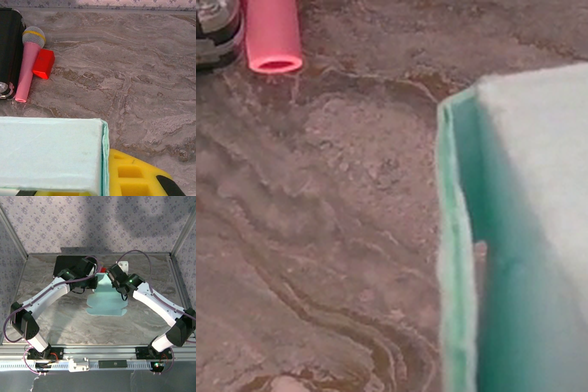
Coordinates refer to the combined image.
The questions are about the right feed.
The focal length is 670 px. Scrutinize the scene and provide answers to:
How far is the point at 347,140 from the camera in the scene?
0.307 meters

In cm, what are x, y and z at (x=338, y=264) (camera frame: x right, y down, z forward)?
(-2.2, 3.0, 29.5)

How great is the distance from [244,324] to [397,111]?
0.377 ft

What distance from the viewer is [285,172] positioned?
0.985 ft

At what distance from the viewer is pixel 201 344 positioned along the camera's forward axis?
281 millimetres

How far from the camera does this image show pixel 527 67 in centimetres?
32.7

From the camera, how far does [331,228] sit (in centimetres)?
29.8

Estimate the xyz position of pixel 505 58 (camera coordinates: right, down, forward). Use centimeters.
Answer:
(5.5, -6.6, 32.6)

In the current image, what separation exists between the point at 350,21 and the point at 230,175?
0.089m

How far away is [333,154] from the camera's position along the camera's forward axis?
30.5cm

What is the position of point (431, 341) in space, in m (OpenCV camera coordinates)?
(0.017, 0.064, 0.294)

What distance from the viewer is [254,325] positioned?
0.285 meters

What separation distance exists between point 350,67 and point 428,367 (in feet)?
0.455

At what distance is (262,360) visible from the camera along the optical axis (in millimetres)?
283

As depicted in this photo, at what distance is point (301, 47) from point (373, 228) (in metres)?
0.087

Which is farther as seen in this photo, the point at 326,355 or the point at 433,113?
the point at 433,113

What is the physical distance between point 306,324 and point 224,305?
0.112ft

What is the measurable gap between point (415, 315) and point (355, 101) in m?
0.099

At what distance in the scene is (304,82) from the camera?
12.18 inches
